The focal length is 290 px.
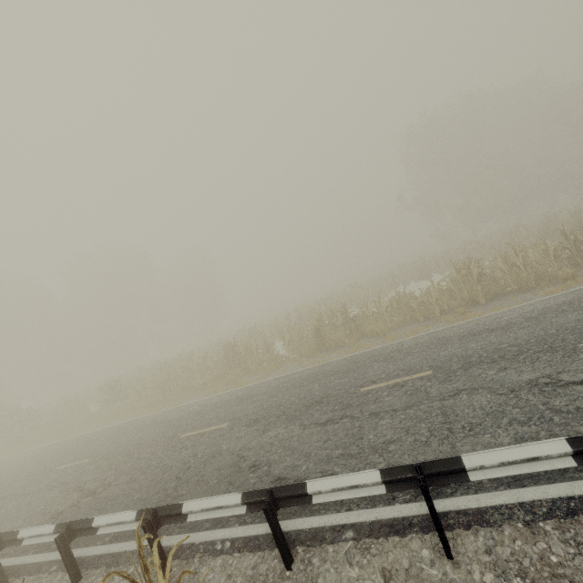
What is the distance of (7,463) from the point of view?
14898 millimetres

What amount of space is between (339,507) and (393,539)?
0.86 metres

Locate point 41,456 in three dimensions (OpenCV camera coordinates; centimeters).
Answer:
(-1154, 763, 1345)

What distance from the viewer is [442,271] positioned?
78.7 ft

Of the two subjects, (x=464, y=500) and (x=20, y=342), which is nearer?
(x=464, y=500)

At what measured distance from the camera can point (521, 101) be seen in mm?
34125

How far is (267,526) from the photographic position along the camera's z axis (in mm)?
4430

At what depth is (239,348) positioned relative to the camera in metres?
16.3

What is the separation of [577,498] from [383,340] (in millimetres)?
8681

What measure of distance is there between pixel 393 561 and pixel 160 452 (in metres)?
7.33

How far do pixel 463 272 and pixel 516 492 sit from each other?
9717 millimetres

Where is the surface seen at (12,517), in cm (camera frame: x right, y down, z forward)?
(-775, 629, 809)

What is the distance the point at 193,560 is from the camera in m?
4.47

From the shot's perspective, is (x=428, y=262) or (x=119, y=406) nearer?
(x=119, y=406)

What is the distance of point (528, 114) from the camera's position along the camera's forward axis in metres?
33.8

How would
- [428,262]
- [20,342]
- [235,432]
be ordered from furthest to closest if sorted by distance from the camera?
[20,342] → [428,262] → [235,432]

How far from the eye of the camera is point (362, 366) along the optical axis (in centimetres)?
917

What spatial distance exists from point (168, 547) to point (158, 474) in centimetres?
280

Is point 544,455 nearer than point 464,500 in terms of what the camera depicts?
Yes

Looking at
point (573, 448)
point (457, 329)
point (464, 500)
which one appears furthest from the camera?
point (457, 329)
